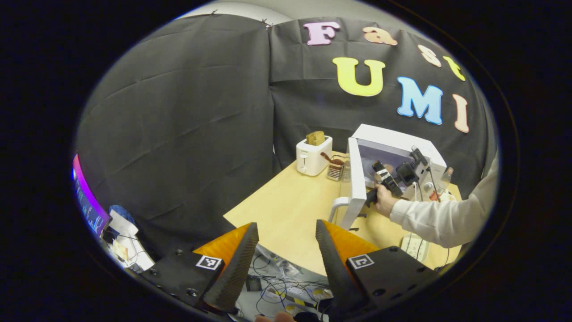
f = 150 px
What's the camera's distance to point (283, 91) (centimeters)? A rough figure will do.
96 cm
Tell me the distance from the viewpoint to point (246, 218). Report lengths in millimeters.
499 mm
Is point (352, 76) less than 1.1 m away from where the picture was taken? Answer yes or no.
yes
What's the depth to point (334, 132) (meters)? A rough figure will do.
0.96 m
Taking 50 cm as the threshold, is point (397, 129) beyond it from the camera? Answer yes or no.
yes
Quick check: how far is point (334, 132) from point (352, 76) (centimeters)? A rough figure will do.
49 cm
